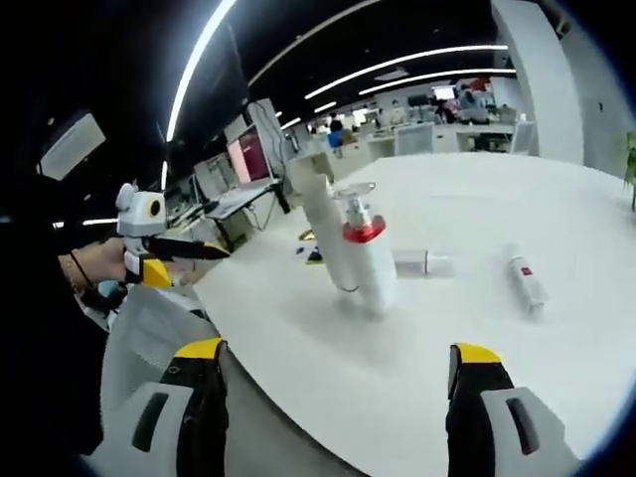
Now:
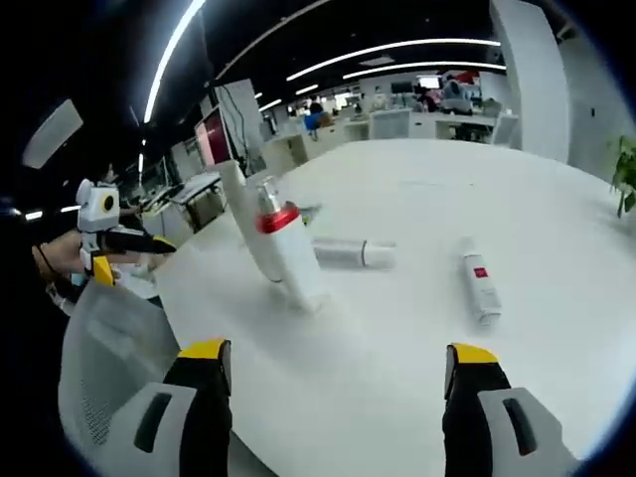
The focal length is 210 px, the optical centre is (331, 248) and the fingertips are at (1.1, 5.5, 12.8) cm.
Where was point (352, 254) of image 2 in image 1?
[416, 264]
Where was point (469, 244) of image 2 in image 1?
[515, 250]
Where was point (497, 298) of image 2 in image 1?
[540, 290]
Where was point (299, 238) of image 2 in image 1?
[384, 248]
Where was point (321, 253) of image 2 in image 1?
[396, 263]
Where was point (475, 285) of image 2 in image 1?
[524, 283]
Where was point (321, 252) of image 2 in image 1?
[395, 262]
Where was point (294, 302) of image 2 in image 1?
[368, 309]
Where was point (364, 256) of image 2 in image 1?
[426, 265]
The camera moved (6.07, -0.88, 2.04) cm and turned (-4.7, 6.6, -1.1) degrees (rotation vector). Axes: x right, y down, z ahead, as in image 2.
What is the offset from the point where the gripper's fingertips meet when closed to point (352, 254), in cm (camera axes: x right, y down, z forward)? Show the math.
Match in image 1: (416, 264)
Lens distortion: too large to triangulate
Estimated depth: about 28.4 cm
Right of the camera = (x - centre x) * depth / focal length = (352 - 331) * 28.4 / 210 = 2.8 cm
Down from the camera = (y - centre y) * depth / focal length = (254 - 248) * 28.4 / 210 = 0.8 cm
Offset = (right, down, depth) - fingertips = (2.8, 0.8, 28.4) - (1.1, 5.5, 12.8) = (1.7, -4.7, 15.6) cm
If I closed now, would that point be between the fingertips? no
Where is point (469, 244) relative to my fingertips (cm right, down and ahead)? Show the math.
Match in image 1: (515, 250)
Lens distortion: too large to triangulate
Estimated depth: about 23.4 cm
Right of the camera: about 18.2 cm
Down from the camera: about -0.5 cm
Offset = (right, down, depth) - fingertips = (18.2, -0.5, 23.4) - (1.1, 5.5, 12.8) = (17.1, -6.0, 10.6) cm
If I closed now, would that point be between the fingertips? no
